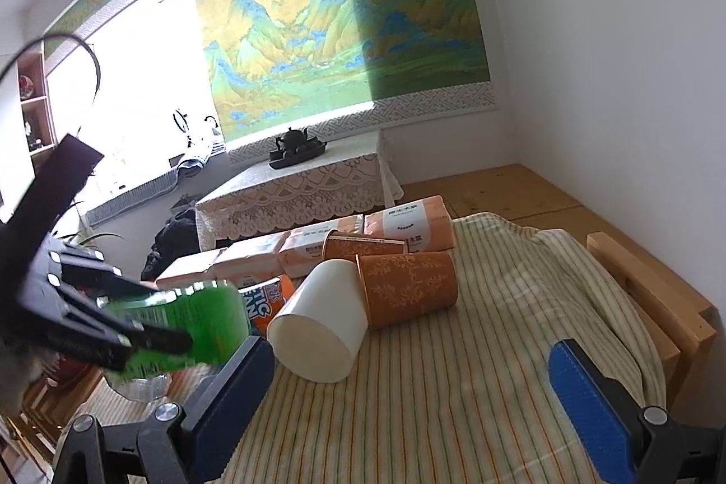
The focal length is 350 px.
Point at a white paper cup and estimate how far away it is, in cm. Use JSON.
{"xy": [316, 335], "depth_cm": 24.5}
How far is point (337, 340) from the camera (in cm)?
24.3
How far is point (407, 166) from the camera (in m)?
1.81
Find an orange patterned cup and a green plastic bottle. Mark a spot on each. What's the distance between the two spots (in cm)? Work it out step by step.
Orange patterned cup: pixel (403, 287), depth ≈ 29.7 cm
Green plastic bottle: pixel (210, 310), depth ≈ 21.0 cm
Difference across the image ≈ 13.4 cm
Depth difference = 29.7 - 21.0 = 8.7 cm
Distance = sqrt(difference across the image^2 + depth difference^2) = sqrt(13.4^2 + 8.7^2) = 16.0 cm
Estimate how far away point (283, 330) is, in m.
0.25
